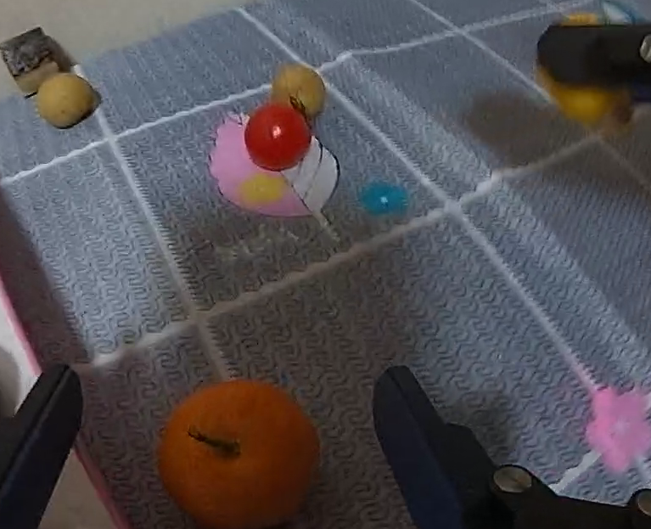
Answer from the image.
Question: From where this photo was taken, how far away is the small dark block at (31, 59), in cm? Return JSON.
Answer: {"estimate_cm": 21.9}

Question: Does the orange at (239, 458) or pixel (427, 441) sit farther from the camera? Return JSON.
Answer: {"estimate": "orange at (239, 458)"}

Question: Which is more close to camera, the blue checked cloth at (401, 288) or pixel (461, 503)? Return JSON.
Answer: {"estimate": "pixel (461, 503)"}

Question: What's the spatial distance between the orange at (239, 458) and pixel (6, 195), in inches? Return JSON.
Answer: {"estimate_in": 6.5}

